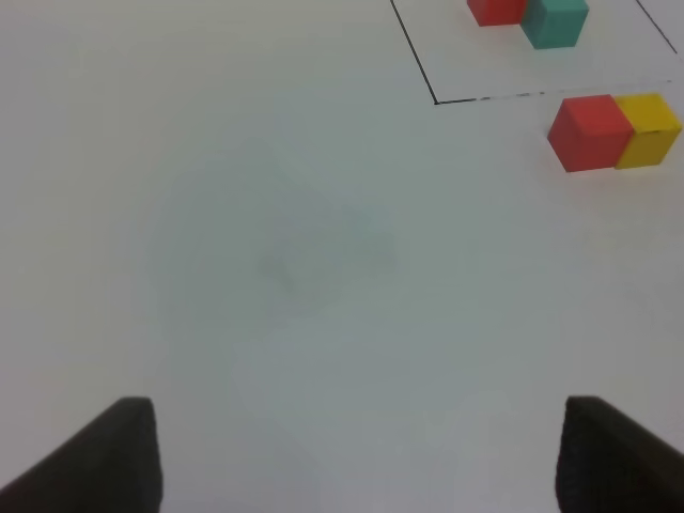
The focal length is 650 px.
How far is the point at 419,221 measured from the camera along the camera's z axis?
18.17 inches

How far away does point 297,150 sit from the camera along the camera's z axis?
0.50m

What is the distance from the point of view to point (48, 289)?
0.42 metres

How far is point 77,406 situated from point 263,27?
0.37m

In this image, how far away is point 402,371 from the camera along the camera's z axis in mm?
391

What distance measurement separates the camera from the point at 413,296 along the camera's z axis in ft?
1.39

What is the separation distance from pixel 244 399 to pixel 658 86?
0.44 m

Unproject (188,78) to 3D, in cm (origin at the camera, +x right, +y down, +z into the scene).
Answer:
(-12.7, -14.6, 54.6)

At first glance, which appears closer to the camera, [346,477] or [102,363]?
[346,477]

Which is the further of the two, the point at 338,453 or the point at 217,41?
the point at 217,41

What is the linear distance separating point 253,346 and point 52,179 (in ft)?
0.67

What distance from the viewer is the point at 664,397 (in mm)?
387

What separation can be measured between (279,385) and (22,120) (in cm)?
30.5

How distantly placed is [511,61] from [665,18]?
0.17 metres

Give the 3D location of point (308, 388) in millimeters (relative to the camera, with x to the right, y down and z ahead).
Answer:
(-19, 80, 383)

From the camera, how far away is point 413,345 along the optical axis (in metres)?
0.40

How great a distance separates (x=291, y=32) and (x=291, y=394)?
35.0cm

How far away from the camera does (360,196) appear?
47.4cm

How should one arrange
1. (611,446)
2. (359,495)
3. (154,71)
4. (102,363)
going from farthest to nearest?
(154,71) > (102,363) > (359,495) > (611,446)

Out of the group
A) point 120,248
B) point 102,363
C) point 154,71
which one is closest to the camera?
point 102,363

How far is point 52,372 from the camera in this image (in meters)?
0.38

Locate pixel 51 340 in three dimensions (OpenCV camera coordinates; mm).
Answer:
(-174, 53, 396)

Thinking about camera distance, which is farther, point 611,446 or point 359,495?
point 359,495
